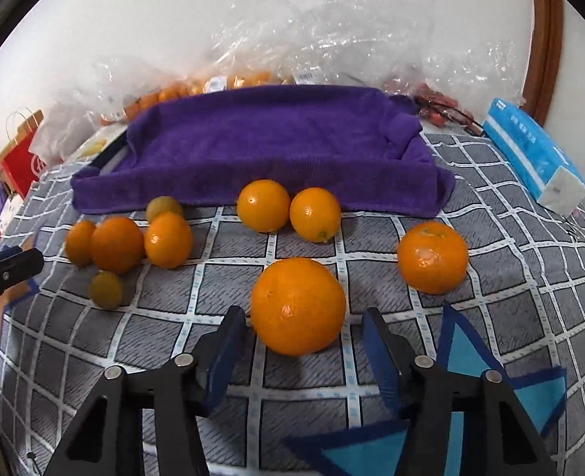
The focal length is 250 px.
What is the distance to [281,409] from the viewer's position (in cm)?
8.9

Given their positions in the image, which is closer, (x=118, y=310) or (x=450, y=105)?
(x=118, y=310)

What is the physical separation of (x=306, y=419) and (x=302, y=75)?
404 mm

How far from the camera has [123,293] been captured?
13.4cm

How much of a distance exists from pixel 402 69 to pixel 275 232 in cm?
30.6

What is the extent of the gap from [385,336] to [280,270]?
5.0 cm

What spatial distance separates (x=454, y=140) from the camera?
240mm

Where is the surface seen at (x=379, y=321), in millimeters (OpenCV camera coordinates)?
(35, 33, 93)

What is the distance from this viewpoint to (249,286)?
0.14 m

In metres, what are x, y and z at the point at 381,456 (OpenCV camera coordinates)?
(0.036, 0.090, 0.069)

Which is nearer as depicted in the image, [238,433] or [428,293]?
[238,433]

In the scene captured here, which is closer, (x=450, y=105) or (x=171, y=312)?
(x=171, y=312)

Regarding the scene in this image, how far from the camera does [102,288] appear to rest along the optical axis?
0.392 feet

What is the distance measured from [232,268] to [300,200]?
5.7 centimetres

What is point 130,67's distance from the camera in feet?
0.97

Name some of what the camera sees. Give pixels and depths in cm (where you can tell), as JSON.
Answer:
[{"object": "purple towel", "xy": [273, 142], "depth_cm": 24.0}, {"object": "blue tissue pack", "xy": [534, 158]}, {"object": "grey checked cloth", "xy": [298, 382], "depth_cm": 9.7}, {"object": "mandarin orange", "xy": [298, 306], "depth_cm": 9.3}]

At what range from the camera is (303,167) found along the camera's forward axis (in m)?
0.16

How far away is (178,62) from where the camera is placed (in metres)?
0.41
